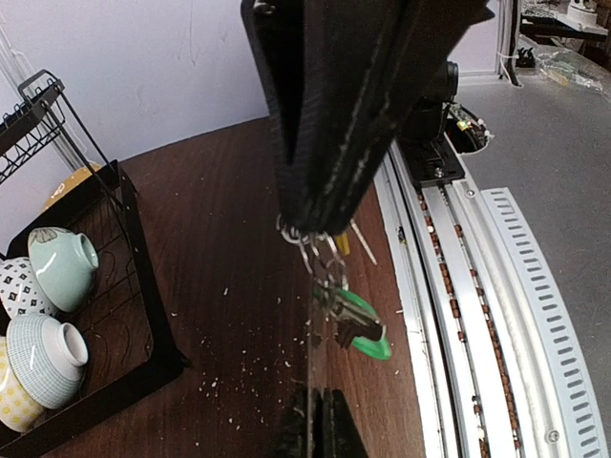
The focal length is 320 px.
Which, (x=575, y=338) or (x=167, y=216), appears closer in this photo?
(x=575, y=338)

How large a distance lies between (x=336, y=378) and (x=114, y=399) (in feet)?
0.677

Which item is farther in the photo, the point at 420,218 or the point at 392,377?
the point at 420,218

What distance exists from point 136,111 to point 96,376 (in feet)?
1.786

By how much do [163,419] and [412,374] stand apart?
0.790ft

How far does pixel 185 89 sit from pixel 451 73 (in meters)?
0.500

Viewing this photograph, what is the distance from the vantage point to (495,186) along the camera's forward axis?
35.0cm

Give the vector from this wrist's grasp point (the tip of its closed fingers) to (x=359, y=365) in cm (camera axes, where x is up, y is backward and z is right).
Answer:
(-5.9, -16.9, 3.8)

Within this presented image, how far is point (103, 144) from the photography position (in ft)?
2.092

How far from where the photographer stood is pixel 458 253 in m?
0.310

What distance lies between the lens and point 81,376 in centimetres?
26.9

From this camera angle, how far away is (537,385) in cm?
20.8

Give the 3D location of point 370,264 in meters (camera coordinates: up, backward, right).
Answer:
(-0.027, -0.325, 0.058)

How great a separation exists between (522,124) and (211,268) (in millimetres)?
503

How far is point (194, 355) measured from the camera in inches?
11.73

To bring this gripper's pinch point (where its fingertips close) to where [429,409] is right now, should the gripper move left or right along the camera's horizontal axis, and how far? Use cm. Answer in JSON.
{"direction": "right", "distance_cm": 9.3}

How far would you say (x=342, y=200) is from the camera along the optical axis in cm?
6.9

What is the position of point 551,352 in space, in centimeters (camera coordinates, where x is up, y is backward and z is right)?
(-10.2, -22.1, 21.2)

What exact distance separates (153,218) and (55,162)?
1.441 ft

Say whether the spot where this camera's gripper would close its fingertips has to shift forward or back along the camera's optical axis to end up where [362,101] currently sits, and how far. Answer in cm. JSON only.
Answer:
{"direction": "back", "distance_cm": 3.6}

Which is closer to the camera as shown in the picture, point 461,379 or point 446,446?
point 446,446

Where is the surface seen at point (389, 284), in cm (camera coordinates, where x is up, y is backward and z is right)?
(-4.6, -30.7, 7.4)

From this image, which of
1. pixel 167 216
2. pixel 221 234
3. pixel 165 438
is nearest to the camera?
pixel 165 438

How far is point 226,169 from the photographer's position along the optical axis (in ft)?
1.587

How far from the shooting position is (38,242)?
28.5 cm

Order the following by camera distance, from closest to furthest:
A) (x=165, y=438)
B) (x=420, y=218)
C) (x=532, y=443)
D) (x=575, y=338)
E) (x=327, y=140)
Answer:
(x=327, y=140) < (x=532, y=443) < (x=575, y=338) < (x=165, y=438) < (x=420, y=218)

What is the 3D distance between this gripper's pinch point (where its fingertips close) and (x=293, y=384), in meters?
0.188
